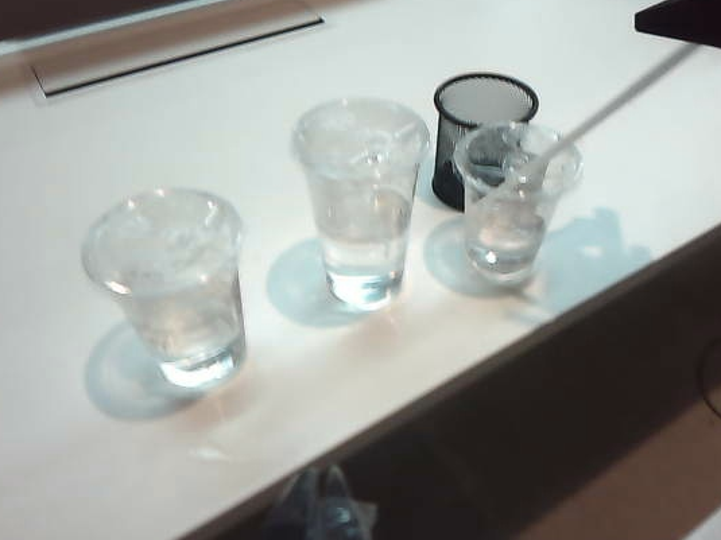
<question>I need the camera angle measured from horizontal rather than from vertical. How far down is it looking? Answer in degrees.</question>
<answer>47</answer>
